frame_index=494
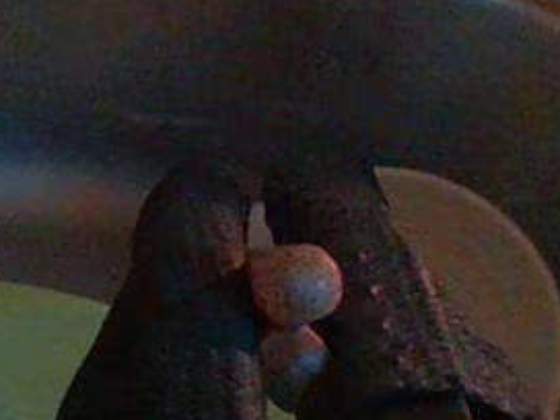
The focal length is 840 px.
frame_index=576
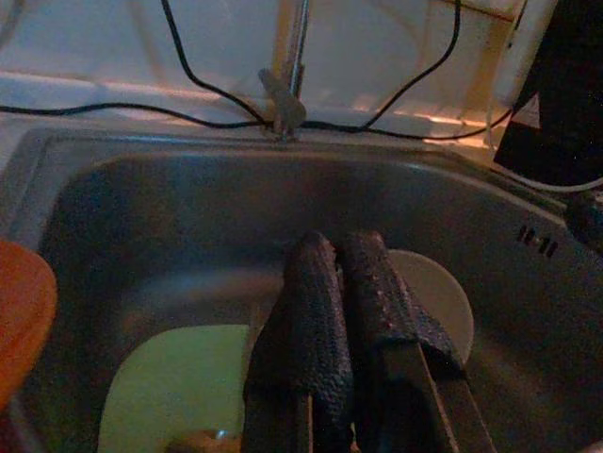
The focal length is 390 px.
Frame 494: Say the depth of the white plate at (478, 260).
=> 350 millimeters.
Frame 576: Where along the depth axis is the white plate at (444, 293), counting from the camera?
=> 368 millimeters.
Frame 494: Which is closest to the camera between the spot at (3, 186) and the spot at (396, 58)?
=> The spot at (3, 186).
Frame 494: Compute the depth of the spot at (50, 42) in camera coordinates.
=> 366 millimeters.
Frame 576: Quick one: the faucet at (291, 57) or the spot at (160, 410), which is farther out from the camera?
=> The faucet at (291, 57).
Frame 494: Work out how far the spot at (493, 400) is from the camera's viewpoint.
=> 65 millimeters.
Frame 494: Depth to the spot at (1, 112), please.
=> 373 millimeters.
